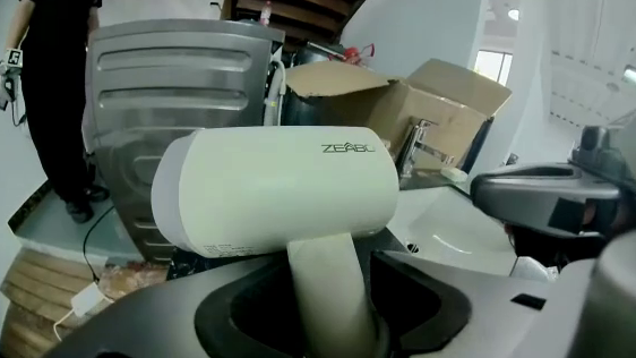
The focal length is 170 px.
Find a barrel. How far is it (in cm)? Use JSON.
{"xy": [274, 190], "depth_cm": 8.2}
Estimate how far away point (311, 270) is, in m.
0.08
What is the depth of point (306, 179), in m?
0.09
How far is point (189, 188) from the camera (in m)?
0.07
